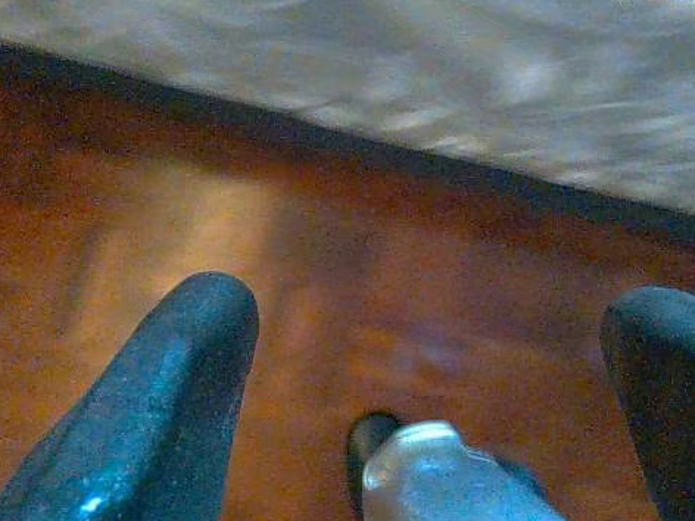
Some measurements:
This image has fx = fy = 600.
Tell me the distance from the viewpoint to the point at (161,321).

81 millimeters

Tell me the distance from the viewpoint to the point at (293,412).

646 millimeters

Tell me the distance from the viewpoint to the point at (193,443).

70 millimeters

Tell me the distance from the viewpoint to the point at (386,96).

420 millimeters

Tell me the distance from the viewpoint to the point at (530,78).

350 millimeters

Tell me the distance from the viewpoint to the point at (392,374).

641 millimeters

